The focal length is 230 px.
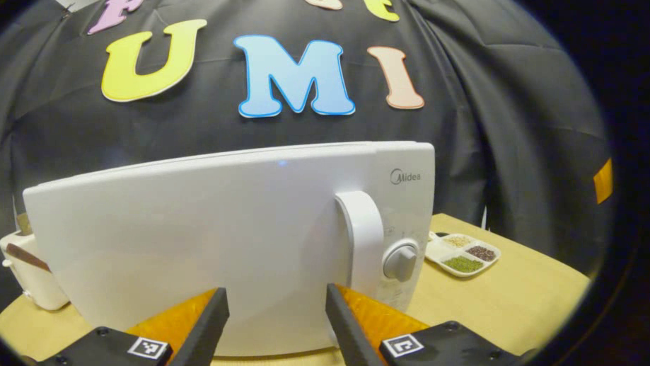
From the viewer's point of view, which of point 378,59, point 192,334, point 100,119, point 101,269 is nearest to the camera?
point 192,334

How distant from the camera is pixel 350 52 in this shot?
700 millimetres

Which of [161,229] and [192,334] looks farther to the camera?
[161,229]

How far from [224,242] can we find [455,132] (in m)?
0.995

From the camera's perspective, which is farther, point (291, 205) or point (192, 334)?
point (291, 205)

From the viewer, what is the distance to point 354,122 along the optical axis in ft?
2.258

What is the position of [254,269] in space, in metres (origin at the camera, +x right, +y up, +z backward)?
(-0.052, -0.077, -0.158)

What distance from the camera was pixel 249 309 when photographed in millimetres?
162

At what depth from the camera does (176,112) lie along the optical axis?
46.6 cm

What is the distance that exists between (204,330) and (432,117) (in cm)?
95.3

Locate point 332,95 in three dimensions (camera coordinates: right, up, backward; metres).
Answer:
(0.035, 0.304, -0.657)

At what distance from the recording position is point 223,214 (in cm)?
14.5

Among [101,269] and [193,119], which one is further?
[193,119]

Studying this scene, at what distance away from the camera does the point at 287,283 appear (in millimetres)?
169

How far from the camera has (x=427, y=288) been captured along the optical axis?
34.1 cm

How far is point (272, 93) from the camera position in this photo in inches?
22.86

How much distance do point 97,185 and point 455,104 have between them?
114.2 centimetres

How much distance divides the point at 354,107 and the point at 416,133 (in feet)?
0.875

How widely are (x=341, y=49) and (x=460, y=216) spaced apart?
88.0 cm

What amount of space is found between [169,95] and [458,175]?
106.5 centimetres

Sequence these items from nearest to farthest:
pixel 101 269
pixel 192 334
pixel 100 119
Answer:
pixel 192 334 < pixel 101 269 < pixel 100 119

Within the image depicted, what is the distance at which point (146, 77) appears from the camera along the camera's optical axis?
413 mm

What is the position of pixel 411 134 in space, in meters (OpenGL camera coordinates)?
(0.323, 0.198, -0.767)
